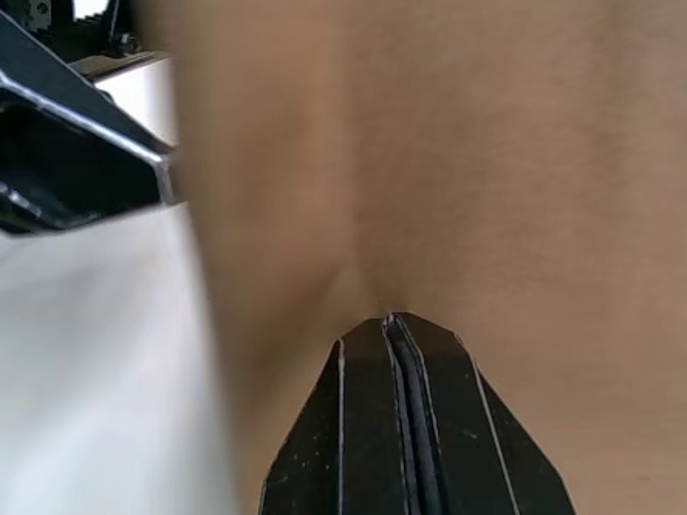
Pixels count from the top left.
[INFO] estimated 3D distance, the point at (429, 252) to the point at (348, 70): 3 centimetres
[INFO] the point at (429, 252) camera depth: 9 centimetres
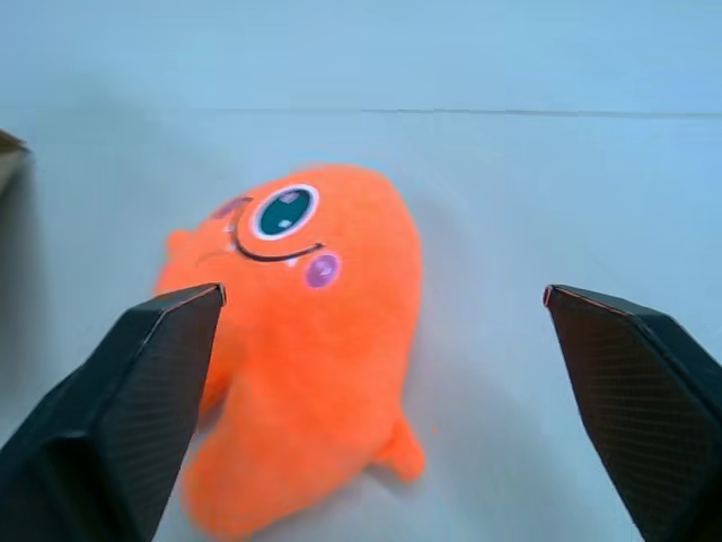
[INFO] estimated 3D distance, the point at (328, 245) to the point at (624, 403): 10 centimetres
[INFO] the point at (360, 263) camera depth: 15 centimetres
